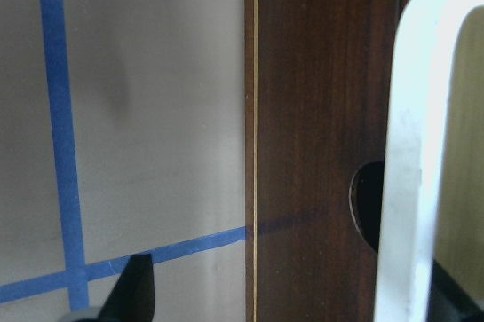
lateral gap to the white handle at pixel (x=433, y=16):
3.3 cm to the right
